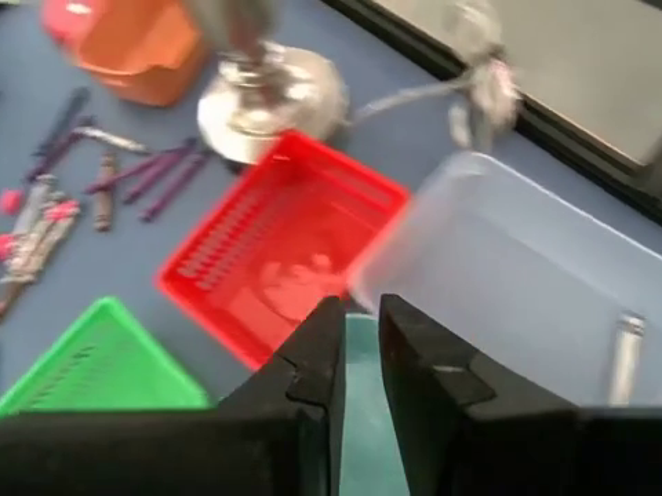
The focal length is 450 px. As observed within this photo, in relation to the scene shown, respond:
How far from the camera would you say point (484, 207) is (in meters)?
0.332

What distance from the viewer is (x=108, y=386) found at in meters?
0.335

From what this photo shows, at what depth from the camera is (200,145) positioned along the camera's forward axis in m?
0.416

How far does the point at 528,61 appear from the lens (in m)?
0.395

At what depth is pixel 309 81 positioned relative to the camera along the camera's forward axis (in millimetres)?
366

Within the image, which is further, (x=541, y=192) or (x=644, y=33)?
(x=644, y=33)

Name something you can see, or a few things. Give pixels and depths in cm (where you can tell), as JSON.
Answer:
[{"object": "grey crayon", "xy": [624, 350], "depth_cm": 28.2}, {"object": "clear tray", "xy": [538, 262]}]

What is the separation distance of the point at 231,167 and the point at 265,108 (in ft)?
0.205

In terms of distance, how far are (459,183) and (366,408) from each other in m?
0.166

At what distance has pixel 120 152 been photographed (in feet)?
1.410

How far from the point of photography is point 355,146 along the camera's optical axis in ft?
1.261

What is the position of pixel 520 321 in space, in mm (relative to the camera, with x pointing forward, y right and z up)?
(305, 127, -49)

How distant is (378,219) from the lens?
339mm

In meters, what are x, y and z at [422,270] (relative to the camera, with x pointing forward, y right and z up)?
(0.330, 0.066, -0.016)

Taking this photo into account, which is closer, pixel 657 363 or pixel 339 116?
pixel 657 363

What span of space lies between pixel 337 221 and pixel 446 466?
0.296 m

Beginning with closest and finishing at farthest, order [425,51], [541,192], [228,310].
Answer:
[541,192] < [228,310] < [425,51]

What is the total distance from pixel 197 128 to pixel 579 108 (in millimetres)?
332
